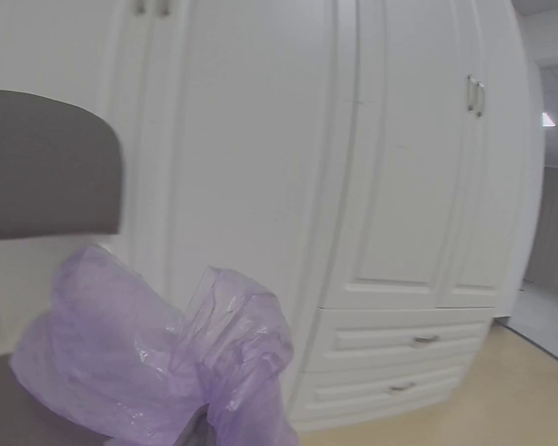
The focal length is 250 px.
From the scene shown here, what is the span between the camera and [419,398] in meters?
0.772

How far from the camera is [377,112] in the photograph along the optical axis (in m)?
0.531

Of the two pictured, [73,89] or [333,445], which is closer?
[73,89]

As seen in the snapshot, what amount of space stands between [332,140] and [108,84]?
0.425m

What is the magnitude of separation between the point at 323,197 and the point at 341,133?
0.435 ft

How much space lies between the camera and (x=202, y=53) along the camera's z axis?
414 millimetres

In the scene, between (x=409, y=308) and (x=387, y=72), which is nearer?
(x=387, y=72)

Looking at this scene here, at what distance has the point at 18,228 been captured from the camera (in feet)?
0.721

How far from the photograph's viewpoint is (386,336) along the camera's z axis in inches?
24.82

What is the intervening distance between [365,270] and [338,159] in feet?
0.819

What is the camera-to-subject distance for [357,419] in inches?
27.05

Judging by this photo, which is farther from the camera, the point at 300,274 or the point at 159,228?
the point at 300,274

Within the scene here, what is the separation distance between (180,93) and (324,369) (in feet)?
2.266

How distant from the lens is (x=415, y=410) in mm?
785

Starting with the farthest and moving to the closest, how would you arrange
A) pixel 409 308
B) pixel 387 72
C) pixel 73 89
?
pixel 409 308
pixel 387 72
pixel 73 89

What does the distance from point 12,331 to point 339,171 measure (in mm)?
799

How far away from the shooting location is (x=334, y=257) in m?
0.543

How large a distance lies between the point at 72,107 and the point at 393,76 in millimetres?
614

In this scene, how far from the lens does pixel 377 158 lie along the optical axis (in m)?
0.544

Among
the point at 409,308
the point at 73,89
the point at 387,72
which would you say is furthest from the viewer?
the point at 409,308

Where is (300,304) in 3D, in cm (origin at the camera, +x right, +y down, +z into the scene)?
(4.9, 17.2, 53.4)

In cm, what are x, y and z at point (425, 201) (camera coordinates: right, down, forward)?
(35.6, -6.3, 60.3)

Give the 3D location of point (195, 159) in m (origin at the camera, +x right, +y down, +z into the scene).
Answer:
(-0.142, -0.115, 0.432)
